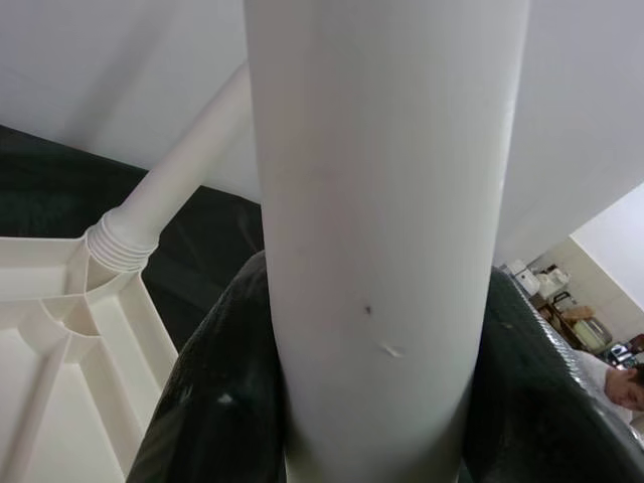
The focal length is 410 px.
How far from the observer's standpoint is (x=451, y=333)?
0.186 feet

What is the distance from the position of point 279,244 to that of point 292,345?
0.051ft

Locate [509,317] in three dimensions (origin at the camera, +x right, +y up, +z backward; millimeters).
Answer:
(27, -11, -60)

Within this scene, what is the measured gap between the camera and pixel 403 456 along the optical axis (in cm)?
5.9

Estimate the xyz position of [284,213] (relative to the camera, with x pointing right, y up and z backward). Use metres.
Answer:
(-0.006, 0.004, -0.056)

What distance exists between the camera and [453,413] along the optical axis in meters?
0.061

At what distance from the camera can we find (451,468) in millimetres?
64

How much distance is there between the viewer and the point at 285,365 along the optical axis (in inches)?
2.48

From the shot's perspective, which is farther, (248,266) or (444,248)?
(248,266)

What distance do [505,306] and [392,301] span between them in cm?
2.1

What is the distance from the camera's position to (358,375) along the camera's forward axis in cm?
5.7

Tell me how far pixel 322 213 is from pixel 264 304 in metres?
0.020

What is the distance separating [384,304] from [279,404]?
0.024 meters

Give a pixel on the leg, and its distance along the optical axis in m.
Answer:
(382, 201), 0.052 m

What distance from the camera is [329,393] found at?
0.193ft

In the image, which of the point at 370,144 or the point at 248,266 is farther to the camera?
the point at 248,266

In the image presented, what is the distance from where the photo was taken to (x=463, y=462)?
0.211 ft
